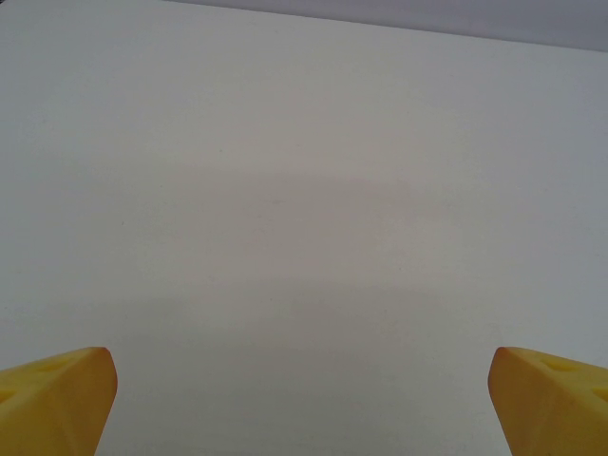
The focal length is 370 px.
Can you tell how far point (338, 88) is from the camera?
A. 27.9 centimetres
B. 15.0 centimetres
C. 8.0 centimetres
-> A
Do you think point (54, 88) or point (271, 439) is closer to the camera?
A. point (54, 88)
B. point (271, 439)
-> B
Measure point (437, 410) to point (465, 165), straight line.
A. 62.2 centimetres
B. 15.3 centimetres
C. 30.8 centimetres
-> B
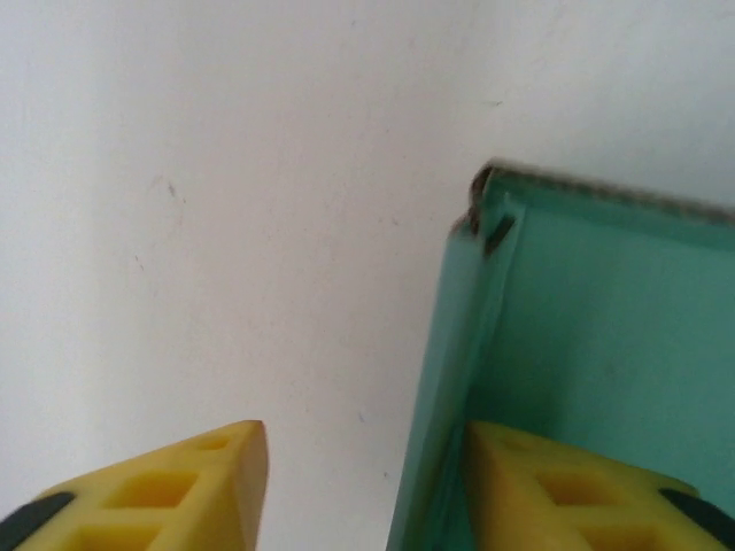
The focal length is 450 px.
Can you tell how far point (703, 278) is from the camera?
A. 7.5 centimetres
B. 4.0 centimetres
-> A
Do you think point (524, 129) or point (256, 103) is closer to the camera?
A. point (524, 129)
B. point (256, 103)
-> A
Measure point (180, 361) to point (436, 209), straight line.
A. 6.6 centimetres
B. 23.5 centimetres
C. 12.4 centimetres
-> C
